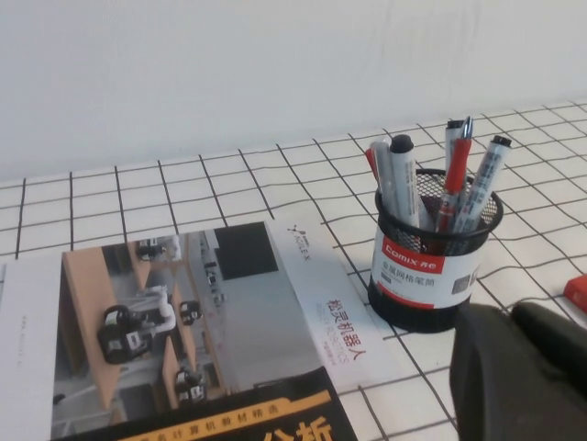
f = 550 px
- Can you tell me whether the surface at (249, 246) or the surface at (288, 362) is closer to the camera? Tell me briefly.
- Looks like the surface at (288, 362).
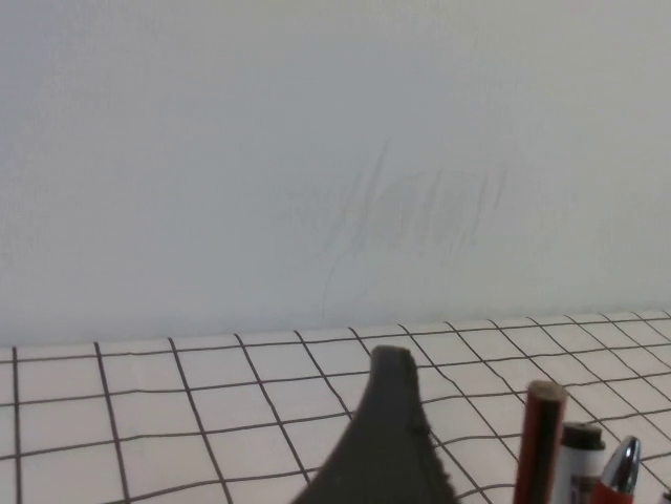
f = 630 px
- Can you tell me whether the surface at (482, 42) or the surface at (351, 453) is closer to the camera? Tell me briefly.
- Looks like the surface at (351, 453).
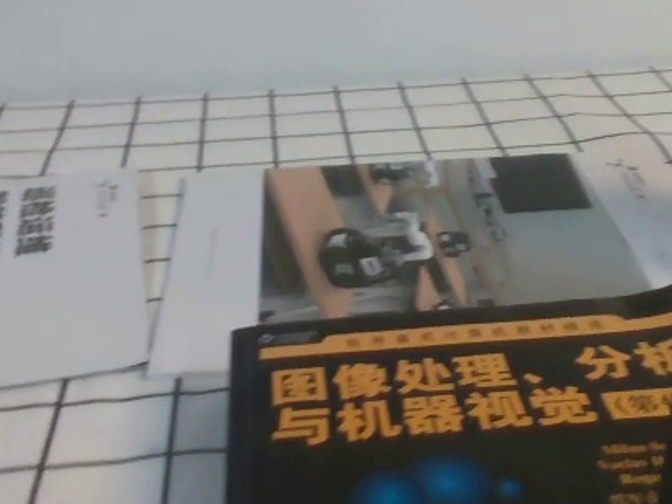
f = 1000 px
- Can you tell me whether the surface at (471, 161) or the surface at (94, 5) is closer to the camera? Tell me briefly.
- Looks like the surface at (471, 161).
